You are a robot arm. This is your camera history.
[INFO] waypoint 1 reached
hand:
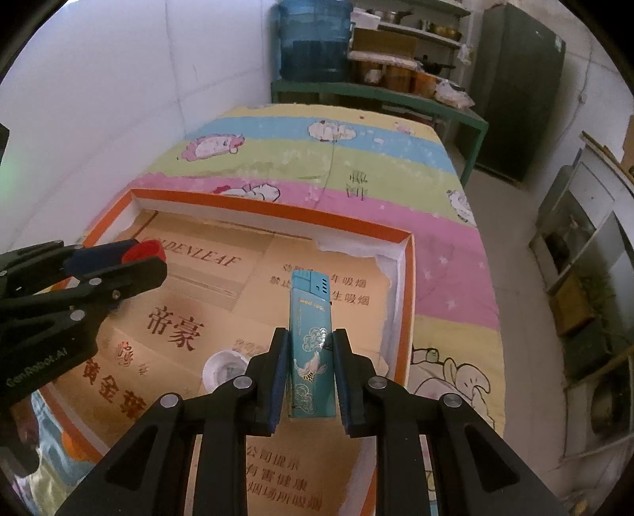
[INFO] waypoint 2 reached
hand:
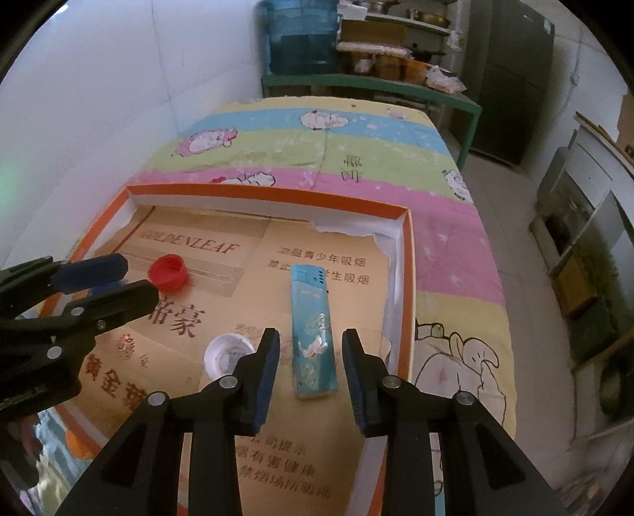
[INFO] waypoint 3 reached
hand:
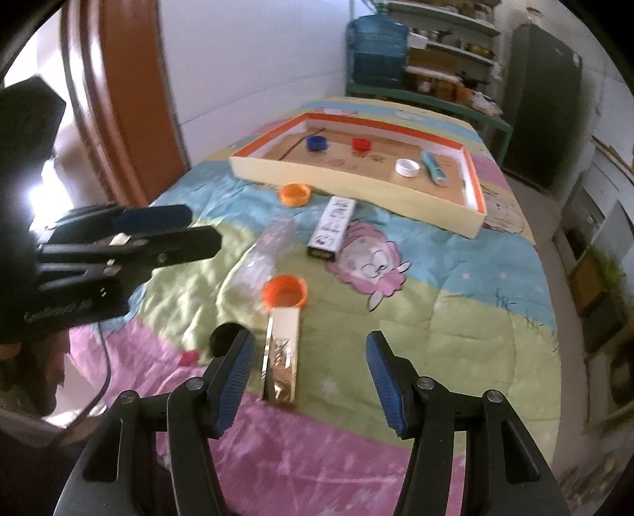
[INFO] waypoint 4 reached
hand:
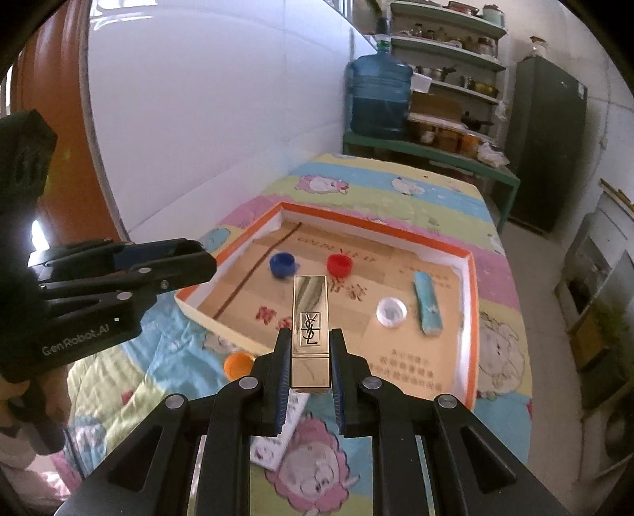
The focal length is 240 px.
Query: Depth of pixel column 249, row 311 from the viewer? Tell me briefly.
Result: Somewhere near 25.5 cm.
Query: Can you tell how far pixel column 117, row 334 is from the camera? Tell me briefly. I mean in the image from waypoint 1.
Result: It's roughly 14.1 cm from the lens.
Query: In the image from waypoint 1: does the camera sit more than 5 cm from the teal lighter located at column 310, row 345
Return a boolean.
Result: true
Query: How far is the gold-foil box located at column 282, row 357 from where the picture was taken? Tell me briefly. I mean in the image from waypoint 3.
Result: The gold-foil box located at column 282, row 357 sits about 13.1 cm away.
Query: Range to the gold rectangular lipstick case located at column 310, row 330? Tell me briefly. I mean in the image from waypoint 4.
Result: About 11.3 cm from the camera.
